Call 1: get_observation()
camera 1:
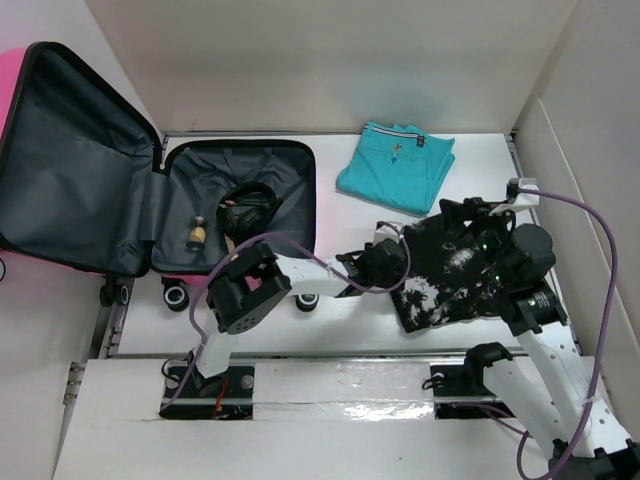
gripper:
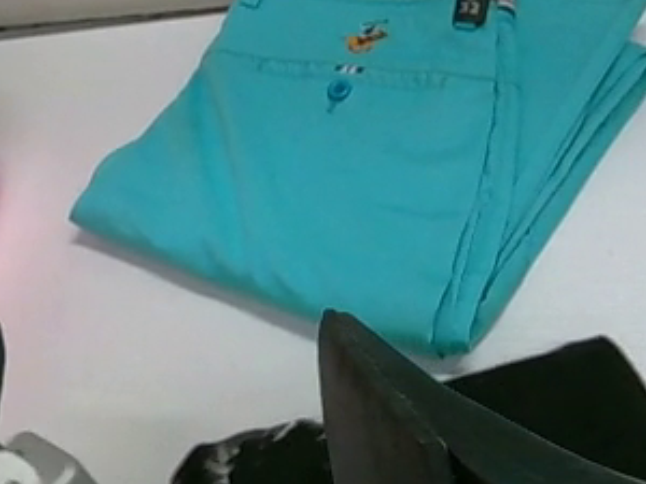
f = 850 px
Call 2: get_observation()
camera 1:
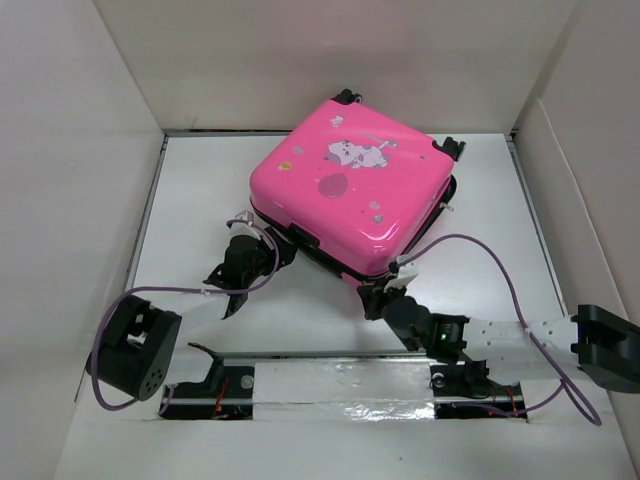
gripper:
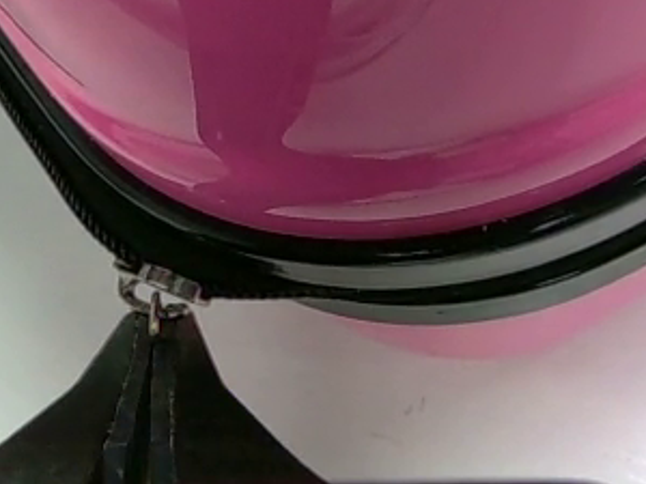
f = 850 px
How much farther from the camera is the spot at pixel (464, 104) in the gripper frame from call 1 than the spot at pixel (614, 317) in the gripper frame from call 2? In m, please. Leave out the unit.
0.310

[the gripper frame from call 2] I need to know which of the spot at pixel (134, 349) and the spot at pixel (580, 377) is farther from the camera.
spot at pixel (580, 377)

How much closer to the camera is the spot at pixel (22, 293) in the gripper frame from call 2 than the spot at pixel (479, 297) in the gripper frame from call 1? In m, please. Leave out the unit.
0.186

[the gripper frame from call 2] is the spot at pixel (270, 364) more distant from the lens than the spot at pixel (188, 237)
yes

